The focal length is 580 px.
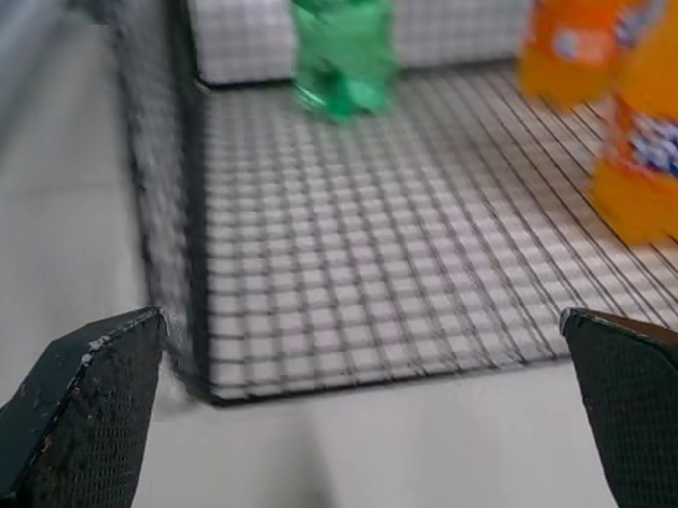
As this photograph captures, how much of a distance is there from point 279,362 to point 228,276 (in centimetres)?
5.4

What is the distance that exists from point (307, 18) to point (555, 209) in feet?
0.54

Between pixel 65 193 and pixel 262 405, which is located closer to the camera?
pixel 262 405

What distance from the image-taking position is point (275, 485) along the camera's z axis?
0.565 feet

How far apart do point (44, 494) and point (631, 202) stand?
0.26 metres

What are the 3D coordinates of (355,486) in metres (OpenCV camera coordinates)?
(0.005, 0.071, 0.173)

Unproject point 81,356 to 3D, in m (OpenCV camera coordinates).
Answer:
(-0.033, 0.013, 0.072)

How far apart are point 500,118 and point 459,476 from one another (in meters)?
0.25

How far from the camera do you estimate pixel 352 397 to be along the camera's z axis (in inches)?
7.85

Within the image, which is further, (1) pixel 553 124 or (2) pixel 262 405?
(1) pixel 553 124

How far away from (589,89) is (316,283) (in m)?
0.20

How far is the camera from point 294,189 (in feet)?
0.99

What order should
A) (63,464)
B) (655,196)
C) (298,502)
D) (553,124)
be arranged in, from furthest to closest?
(553,124)
(655,196)
(298,502)
(63,464)

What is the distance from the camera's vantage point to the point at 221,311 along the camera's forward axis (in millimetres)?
233

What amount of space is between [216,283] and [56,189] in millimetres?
121

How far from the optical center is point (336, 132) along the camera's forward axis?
0.35 m

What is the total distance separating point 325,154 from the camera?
331mm

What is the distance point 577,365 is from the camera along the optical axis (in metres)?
0.10

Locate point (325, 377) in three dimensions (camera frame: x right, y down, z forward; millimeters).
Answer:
(-5, 45, 208)

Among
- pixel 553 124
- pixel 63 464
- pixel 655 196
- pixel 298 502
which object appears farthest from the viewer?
pixel 553 124

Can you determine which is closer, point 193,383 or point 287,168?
point 193,383

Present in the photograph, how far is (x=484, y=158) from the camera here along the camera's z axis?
328 millimetres

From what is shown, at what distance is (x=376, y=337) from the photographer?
0.22 meters
